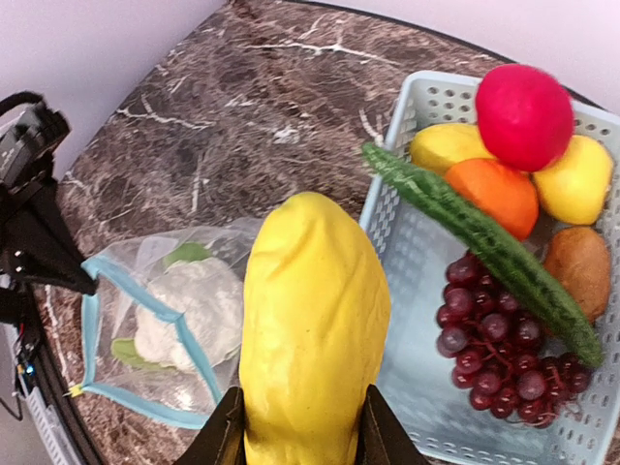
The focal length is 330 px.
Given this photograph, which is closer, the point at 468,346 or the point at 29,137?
the point at 29,137

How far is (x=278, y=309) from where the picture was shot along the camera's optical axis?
0.075 metres

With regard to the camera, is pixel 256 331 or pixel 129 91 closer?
pixel 256 331

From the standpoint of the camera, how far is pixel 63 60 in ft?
1.499

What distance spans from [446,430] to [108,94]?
76.1 cm

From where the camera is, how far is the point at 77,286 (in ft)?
0.653

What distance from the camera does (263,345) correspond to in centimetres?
7.6

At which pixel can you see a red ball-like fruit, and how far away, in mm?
[523,116], 173 mm

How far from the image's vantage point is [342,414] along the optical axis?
7.4 centimetres

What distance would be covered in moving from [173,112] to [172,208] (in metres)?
0.182

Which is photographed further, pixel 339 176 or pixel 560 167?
pixel 339 176

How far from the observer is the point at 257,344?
0.078m

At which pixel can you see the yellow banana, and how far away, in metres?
(310,330), 0.074 metres

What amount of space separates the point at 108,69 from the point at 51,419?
638 millimetres

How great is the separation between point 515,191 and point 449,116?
112 millimetres

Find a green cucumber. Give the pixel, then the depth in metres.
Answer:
(484, 247), 0.191 metres

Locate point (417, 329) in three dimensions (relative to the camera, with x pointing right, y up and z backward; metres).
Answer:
(0.097, -0.080, -0.257)

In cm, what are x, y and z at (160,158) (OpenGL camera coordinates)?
(-20.4, 10.8, -44.5)

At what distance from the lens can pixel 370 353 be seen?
8.4 centimetres

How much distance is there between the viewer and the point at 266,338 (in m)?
0.075
